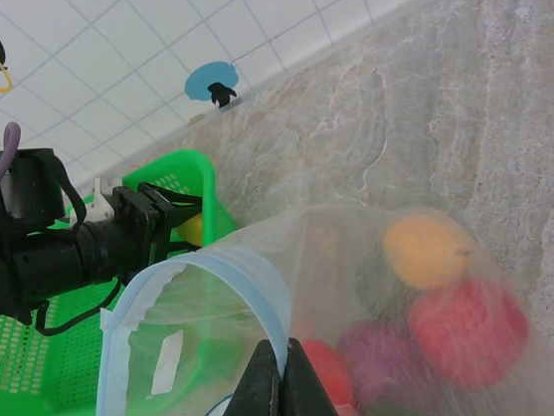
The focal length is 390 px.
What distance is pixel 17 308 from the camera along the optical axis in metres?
0.28

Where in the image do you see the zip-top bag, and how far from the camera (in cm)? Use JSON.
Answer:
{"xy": [347, 268], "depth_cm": 35.3}

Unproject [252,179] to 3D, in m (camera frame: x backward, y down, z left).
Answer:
(-0.497, -0.036, 0.032)

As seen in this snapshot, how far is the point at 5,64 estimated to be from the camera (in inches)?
21.44

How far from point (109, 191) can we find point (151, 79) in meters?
0.25

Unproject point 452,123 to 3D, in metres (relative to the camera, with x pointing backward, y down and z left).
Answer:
(-0.389, -0.083, -0.174)

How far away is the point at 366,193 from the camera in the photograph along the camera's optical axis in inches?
15.81

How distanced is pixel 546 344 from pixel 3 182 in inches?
16.11

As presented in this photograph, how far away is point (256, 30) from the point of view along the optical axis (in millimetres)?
544

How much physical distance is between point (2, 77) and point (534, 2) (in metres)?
0.68

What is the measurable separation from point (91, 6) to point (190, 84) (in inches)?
6.48

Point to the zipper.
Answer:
(239, 268)

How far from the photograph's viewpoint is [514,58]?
389 mm

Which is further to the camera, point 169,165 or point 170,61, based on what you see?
point 170,61

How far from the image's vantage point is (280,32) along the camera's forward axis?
0.55m

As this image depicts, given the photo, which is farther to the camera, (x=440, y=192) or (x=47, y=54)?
(x=47, y=54)

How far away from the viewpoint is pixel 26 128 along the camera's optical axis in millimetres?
641

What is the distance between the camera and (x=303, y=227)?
397mm

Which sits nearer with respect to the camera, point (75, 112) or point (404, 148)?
point (404, 148)
